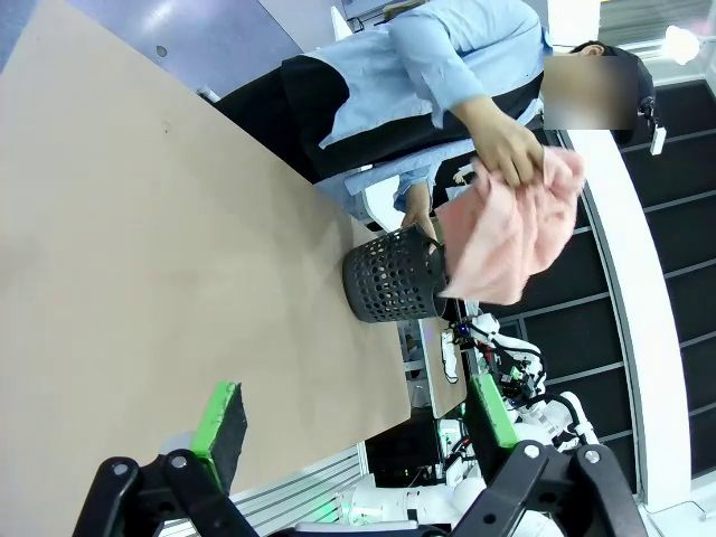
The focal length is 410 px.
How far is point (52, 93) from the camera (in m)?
0.320
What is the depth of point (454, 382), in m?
2.619
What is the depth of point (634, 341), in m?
3.845
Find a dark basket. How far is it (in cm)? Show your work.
Pixel: (394, 279)
Endpoints: (389, 233), (398, 319)
Span in pixels = sqrt((398 - 389)**2 + (319 - 233)**2) = 86 px
Physical span ~ 20.2 cm
Depth = focal length * physical span / span in pixels = 410 * 20.2 / 86 = 96.3 cm
